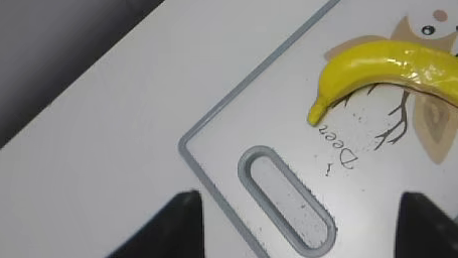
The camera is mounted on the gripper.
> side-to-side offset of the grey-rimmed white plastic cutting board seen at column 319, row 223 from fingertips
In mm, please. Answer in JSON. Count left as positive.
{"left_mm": -22}
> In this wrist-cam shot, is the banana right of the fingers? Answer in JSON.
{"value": true}
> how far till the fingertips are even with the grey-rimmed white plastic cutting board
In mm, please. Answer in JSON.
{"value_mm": 256}
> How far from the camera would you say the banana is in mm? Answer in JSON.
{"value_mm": 402}
